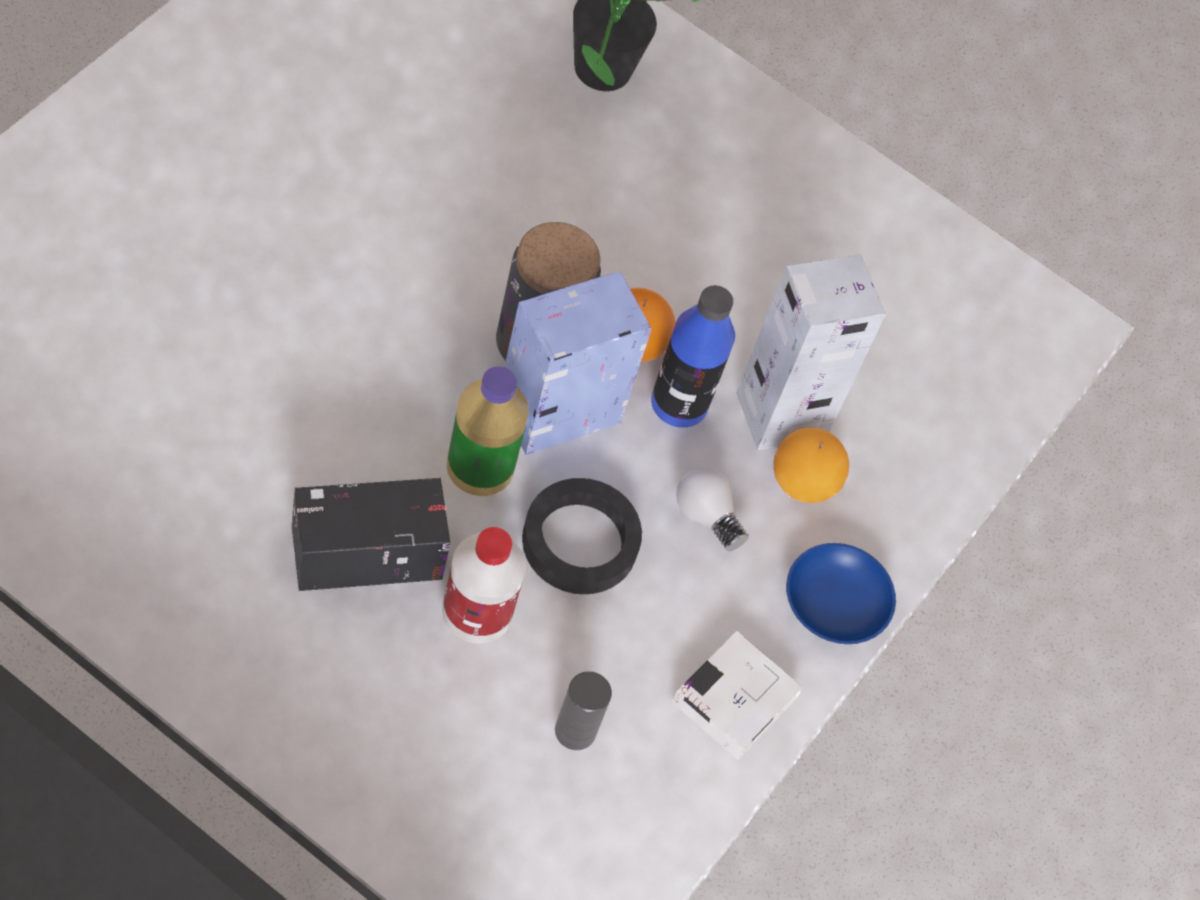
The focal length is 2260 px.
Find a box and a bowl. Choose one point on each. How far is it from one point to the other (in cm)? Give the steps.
Box: pixel (737, 694), depth ≈ 197.0 cm
Bowl: pixel (841, 593), depth ≈ 206.2 cm
Gap across the image ≈ 13.0 cm
Depth gap = 206.2 - 197.0 = 9.2 cm
Distance = √(gap across the image² + depth gap²) = √(13.0² + 9.2²) = 15.9 cm
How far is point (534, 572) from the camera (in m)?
2.028
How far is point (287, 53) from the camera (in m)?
2.277
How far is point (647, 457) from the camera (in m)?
2.107
